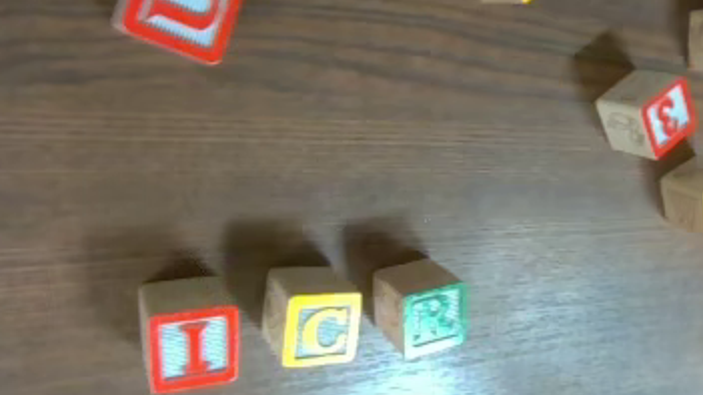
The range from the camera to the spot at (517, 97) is 29.6 centimeters.
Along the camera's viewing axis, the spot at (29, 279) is 24.0 centimeters out.
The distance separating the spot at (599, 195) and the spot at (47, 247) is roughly 25.5 centimeters.
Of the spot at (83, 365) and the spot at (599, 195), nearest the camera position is the spot at (83, 365).
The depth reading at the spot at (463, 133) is 29.1 centimeters.
